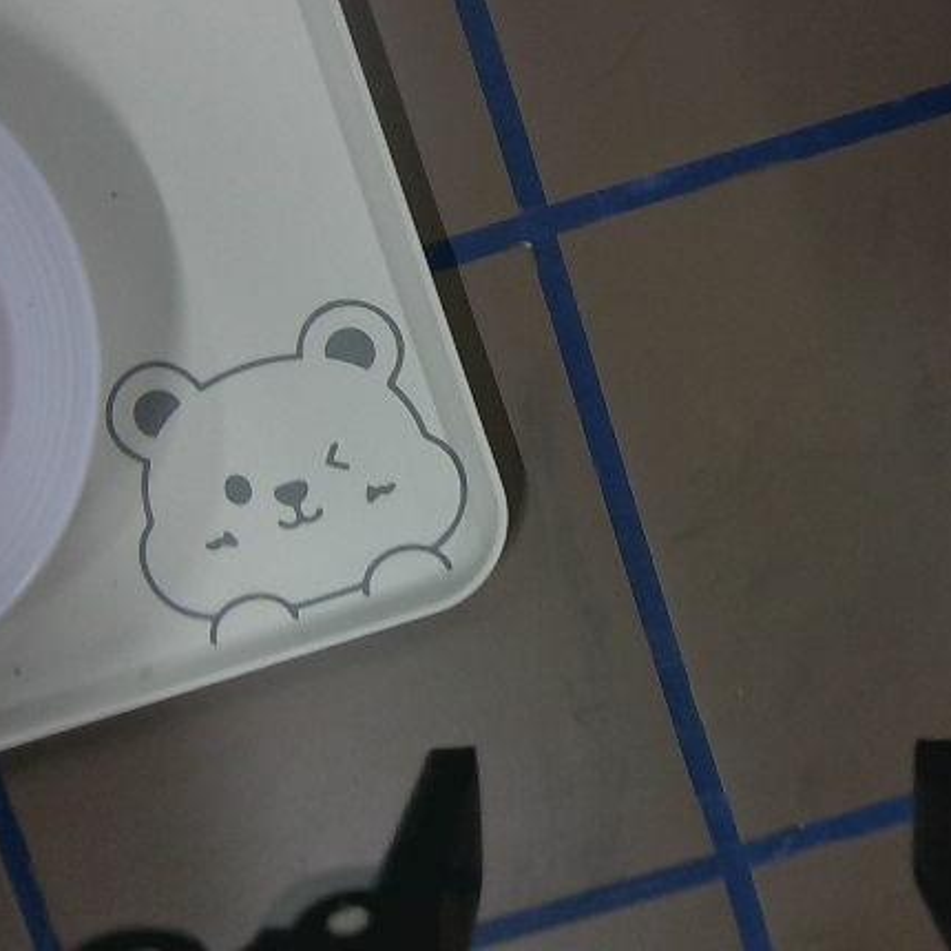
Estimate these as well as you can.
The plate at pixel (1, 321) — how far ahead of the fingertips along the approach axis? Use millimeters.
Around 196 millimeters to go.
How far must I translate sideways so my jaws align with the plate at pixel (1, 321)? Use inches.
For the plate at pixel (1, 321): 8.7 inches to the left.
